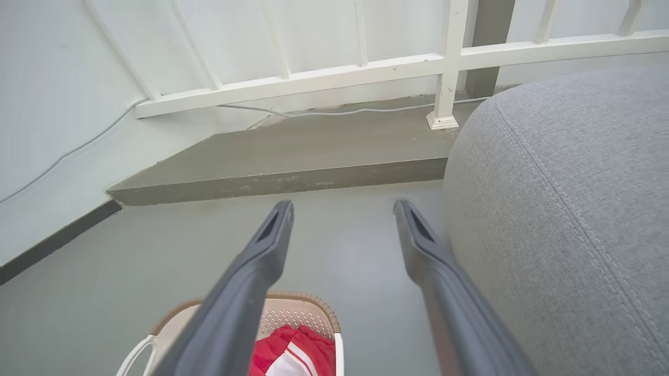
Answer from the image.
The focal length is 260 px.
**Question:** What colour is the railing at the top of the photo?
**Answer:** White

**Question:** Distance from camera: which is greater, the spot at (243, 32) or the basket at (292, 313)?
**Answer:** spot at (243, 32)

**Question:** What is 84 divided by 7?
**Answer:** 84 divided by 7 is 12.

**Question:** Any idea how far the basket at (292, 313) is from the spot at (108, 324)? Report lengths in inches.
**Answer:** 18.0

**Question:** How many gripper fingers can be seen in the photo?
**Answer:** Two gripper fingers can be seen.

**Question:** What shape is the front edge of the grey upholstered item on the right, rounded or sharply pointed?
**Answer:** Rounded

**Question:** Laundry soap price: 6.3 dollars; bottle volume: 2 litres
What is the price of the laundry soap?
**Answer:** The laundry soap costs 6.3 dollars.

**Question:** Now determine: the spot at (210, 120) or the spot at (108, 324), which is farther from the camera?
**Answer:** spot at (210, 120)

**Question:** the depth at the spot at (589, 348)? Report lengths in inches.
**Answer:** 6.1

